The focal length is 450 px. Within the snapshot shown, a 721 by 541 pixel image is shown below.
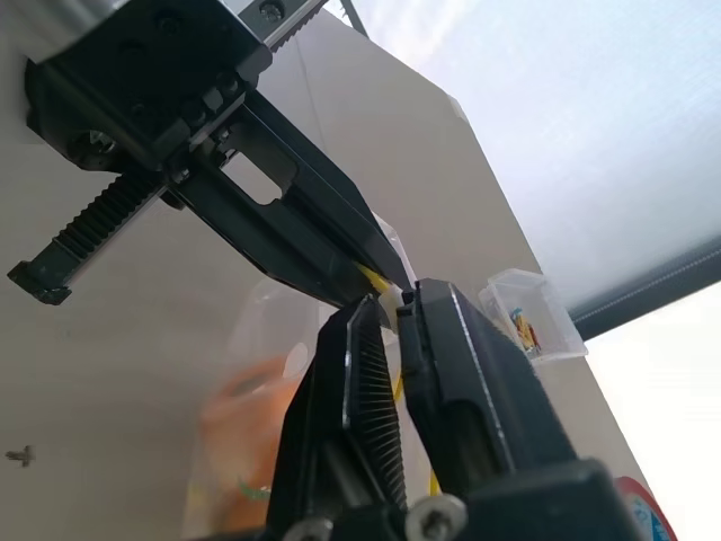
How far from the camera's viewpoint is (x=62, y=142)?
10.9 cm

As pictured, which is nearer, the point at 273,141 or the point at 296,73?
the point at 273,141

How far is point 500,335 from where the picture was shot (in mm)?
71

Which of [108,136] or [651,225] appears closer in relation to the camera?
[108,136]

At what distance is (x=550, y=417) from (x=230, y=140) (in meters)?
0.105

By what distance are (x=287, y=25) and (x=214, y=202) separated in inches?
1.95

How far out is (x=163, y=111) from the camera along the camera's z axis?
99mm

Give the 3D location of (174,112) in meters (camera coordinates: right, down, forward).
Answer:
(-0.041, -0.036, 0.100)

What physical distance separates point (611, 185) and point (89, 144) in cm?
93.2

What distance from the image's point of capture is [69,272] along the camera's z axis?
0.113 m

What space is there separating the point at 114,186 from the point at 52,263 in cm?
2.5

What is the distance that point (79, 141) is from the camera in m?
0.108

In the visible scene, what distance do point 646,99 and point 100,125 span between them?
0.955 metres

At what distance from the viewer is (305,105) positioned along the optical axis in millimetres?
440

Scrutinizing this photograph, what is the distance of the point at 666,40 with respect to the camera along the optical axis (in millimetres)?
777

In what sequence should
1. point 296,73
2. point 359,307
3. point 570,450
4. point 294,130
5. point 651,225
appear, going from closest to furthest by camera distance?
point 570,450 < point 359,307 < point 294,130 < point 296,73 < point 651,225

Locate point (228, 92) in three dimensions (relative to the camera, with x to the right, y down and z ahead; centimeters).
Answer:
(-3.0, -4.2, 10.5)

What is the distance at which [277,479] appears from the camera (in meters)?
0.067

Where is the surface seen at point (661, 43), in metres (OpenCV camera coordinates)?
(0.541, -0.400, 0.781)

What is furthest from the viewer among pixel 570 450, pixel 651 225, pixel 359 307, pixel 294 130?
pixel 651 225

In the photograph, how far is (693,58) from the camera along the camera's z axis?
760mm

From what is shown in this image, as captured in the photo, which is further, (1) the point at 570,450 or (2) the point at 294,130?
(2) the point at 294,130

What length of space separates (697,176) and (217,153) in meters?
0.932
